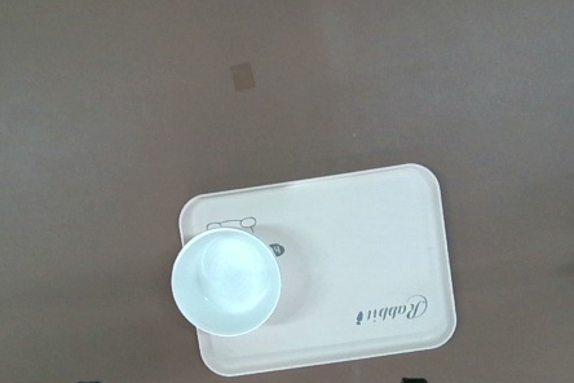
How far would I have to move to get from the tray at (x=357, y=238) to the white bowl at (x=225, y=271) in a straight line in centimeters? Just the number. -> 15.8
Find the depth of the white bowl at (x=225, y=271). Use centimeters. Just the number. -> 57.9
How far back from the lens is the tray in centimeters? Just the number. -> 58.6
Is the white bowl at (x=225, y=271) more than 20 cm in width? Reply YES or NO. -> NO
